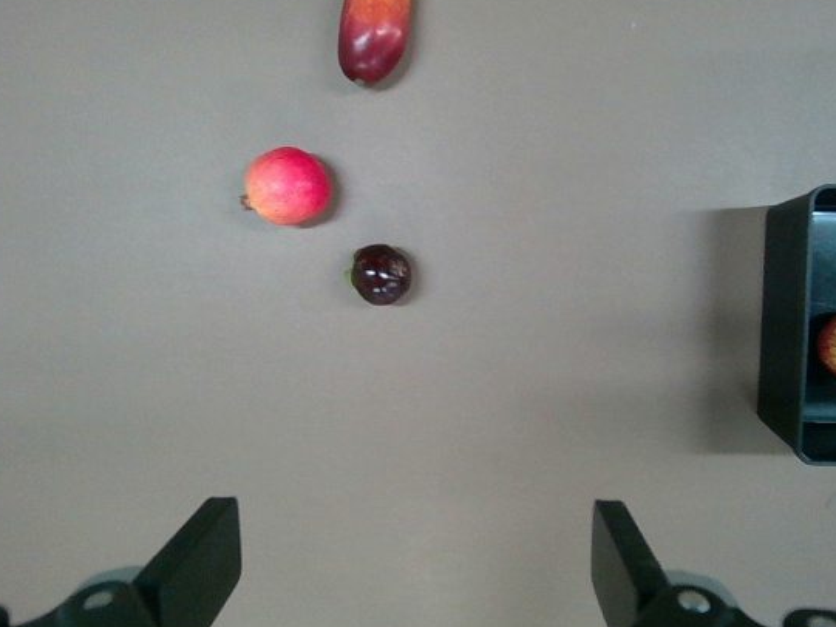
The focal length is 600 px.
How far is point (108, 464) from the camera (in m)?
0.673
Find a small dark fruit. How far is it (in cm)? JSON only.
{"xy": [380, 267], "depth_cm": 57.9}
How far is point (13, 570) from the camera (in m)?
0.694
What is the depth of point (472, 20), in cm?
60.1
